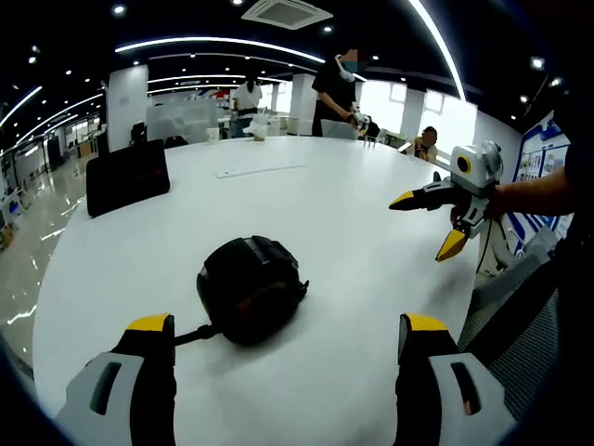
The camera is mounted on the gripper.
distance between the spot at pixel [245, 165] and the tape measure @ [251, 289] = 21.2 inches.
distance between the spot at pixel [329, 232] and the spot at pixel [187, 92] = 290.6 inches.
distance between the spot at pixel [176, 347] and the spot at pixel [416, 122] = 240.7 inches.
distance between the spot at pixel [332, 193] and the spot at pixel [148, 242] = 16.3 inches.
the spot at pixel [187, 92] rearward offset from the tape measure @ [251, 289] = 185.1 inches.
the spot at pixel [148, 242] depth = 10.1 inches.
